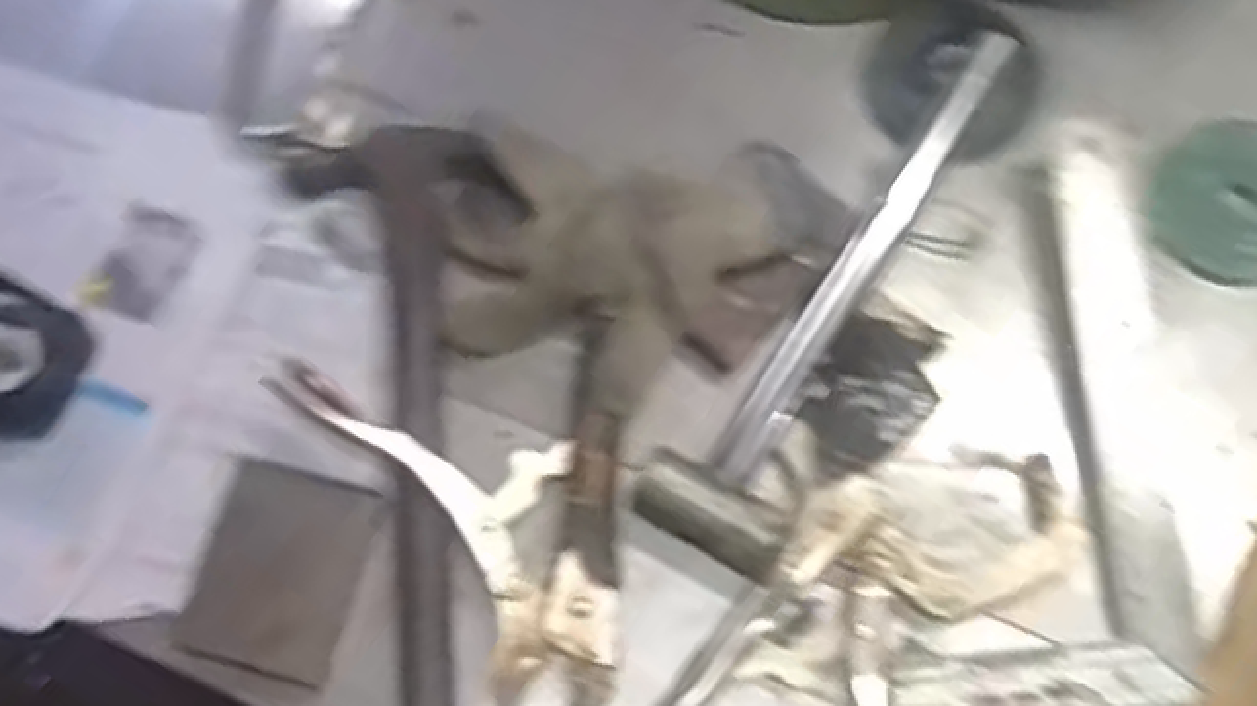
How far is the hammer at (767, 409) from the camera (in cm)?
60.8
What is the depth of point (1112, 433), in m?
0.59
